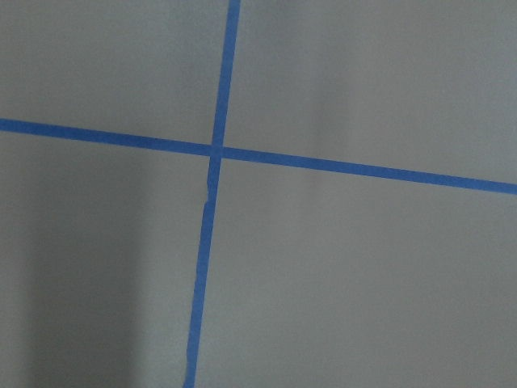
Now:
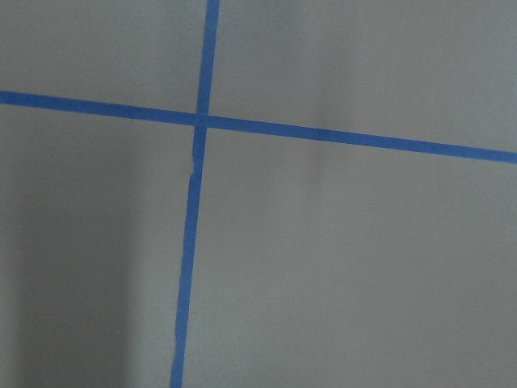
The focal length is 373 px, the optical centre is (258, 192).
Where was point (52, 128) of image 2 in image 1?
[76, 157]
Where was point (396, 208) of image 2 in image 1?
[400, 237]
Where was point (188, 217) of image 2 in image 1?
[202, 243]
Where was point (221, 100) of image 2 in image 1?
[235, 132]
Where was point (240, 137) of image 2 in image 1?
[252, 167]
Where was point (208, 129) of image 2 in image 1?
[223, 160]
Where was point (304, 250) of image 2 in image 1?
[312, 276]
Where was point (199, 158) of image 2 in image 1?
[214, 186]
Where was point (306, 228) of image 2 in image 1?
[314, 255]
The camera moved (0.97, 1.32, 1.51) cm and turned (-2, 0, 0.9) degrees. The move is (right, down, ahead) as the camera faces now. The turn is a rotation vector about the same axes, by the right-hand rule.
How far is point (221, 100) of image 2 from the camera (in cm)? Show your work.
In image 1: (235, 132)
Lens distortion: small
Corrected for the turn = (235, 132) rotated by (2, 0, -0.9) degrees = (234, 119)
Shift in y = 119 - 100 = 19 px
Pixels from centre = 119 - 192 = -73 px
Depth = (focal length * move down - pixels from centre * move ahead) / shift = (373 * 1.32 - (-73) * 1.51) / 19 = (492.36 - (-110.23)) / 19 = 602.59 / 19 = 31.7 cm
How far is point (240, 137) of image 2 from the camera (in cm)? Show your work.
In image 1: (252, 167)
Lens distortion: small
Corrected for the turn = (252, 167) rotated by (2, 0, -0.9) degrees = (251, 154)
Shift in y = 154 - 137 = 17 px
Pixels from centre = 154 - 192 = -38 px
Depth = (focal length * move down - pixels from centre * move ahead) / shift = (373 * 1.32 - (-38) * 1.51) / 17 = (492.36 - (-57.38)) / 17 = 549.74 / 17 = 32.3 cm
